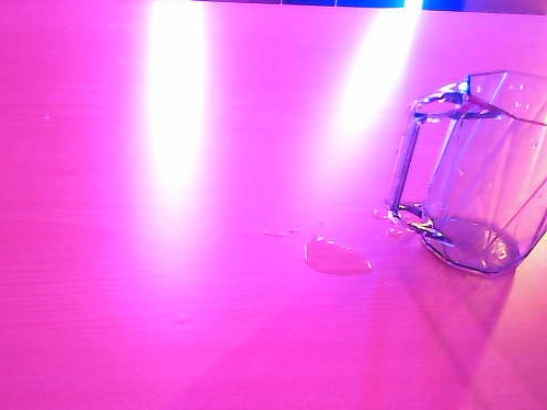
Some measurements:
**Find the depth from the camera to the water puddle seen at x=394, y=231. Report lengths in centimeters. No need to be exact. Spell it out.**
Thirty-four centimetres.

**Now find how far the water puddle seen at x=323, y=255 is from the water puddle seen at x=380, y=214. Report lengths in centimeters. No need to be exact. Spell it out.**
Seven centimetres.

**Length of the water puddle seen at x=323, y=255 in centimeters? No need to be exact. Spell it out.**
Four centimetres.

